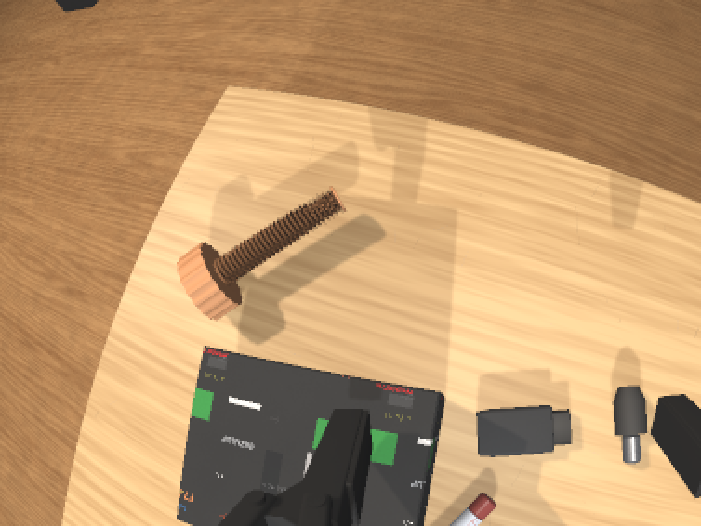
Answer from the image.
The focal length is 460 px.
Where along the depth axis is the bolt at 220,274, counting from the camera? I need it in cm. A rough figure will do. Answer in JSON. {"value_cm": 23}
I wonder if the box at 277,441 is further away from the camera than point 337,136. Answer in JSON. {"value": false}
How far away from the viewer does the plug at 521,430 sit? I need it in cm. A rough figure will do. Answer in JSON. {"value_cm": 18}
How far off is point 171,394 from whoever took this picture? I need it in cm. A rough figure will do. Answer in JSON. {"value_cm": 24}
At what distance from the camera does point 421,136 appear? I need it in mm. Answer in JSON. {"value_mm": 256}
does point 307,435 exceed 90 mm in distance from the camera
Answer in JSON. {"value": true}
